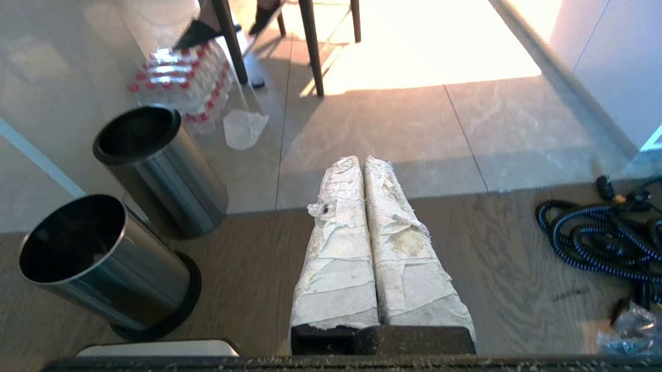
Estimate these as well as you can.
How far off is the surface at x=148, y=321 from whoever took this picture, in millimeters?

733 millimeters

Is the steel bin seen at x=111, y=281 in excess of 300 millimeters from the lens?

Yep

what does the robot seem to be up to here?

maybe tidying up around the bins

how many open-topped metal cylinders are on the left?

two

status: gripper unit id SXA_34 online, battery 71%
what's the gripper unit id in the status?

SXA_34

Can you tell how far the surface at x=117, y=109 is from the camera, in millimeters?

1061 millimeters

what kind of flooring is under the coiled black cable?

brown wood-look floor

